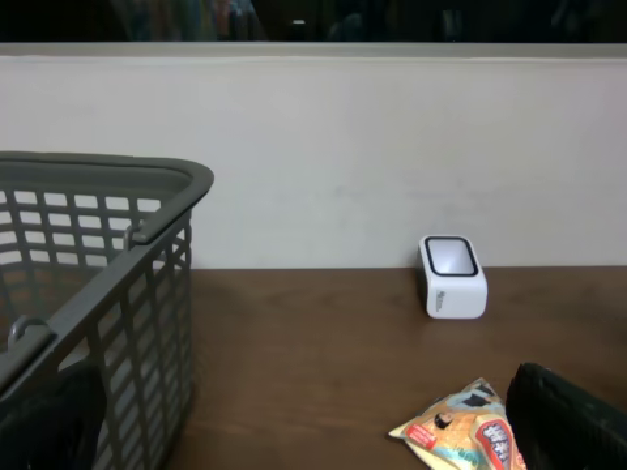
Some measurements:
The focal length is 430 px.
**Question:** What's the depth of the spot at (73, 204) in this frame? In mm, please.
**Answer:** I'd estimate 426 mm.

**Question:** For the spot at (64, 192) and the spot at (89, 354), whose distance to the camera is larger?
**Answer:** The spot at (64, 192), by depth.

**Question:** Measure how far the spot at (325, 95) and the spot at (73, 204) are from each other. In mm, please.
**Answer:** My estimate is 380 mm.

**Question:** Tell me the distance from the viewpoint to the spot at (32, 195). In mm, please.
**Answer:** That's 450 mm.

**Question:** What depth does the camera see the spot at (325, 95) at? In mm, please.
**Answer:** Roughly 635 mm from the viewpoint.

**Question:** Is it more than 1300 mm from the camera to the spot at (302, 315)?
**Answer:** no

